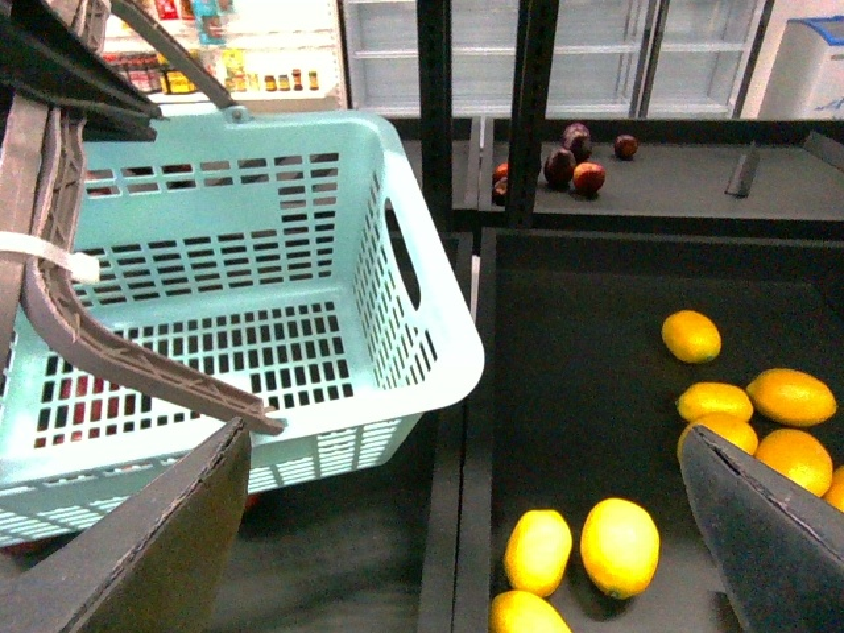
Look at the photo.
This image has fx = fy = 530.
Q1. To push the lemon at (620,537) off the nearer of the photo's left and right edges, which side of it do I poke, left or right?
A1. left

Q2. Does the left side of the frame lie nearer to the lemon than the right side does?
A2. no

